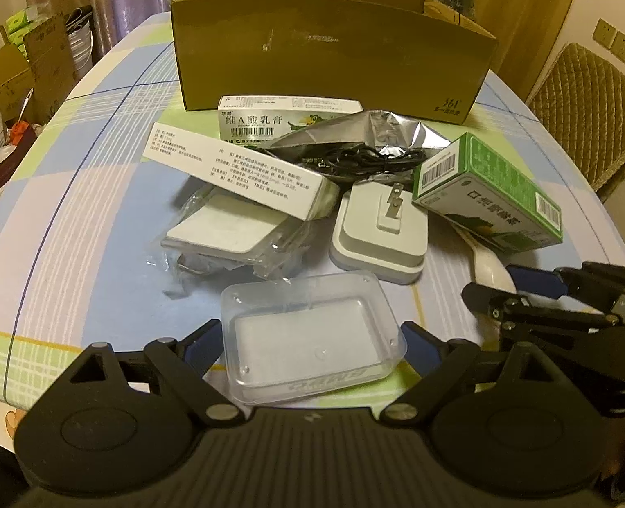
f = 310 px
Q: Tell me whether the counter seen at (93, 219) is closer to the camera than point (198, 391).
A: No
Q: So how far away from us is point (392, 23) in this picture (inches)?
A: 8.6 inches
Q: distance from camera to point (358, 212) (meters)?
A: 0.191 meters
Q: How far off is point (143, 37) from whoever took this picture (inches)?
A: 16.9 inches
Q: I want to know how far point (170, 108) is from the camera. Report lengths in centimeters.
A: 29.1 centimeters
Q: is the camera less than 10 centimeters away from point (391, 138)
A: No
